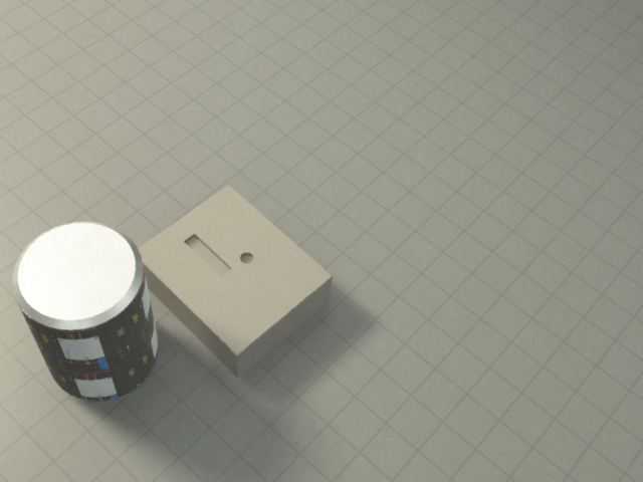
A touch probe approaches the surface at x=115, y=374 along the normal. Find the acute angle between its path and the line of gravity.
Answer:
90 degrees
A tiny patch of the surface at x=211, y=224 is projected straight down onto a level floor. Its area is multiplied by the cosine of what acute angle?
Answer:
0 degrees
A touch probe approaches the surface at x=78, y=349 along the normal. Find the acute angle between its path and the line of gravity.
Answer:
90 degrees
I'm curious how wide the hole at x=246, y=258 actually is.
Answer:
10 mm
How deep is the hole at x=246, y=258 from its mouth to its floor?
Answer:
4 mm
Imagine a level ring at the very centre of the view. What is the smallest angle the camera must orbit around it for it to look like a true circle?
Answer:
34 degrees
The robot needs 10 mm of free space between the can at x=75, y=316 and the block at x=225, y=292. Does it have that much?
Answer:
yes
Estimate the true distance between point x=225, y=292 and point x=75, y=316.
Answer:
124 mm
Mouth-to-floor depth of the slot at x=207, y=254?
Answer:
4 mm
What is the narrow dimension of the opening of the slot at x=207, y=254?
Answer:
10 mm
